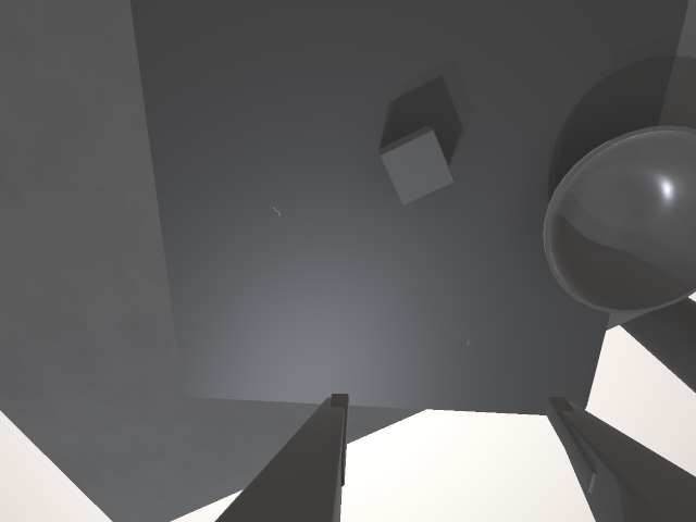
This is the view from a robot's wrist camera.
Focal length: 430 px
Range to the bowl at pixel 628,223 (centimetres)? Number only. 34.2
Range to the block at pixel 417,165 (centimetres)? Number only. 30.0
Range to pixel 123,100 (centimetres)? Number only. 33.5
Range to pixel 12,400 (centimetres)? Number only. 44.3
Range to pixel 427,360 (centimetres)? Number only. 39.9
Range to pixel 33,476 (centimetres)? Number only. 144.4
For this image, determine the depth of pixel 695,182. (Unit: centimetres) Number only. 31.1
How far is the bowl at pixel 628,223 to the block at pixel 417,165 (centimetres)? Number only. 18.3
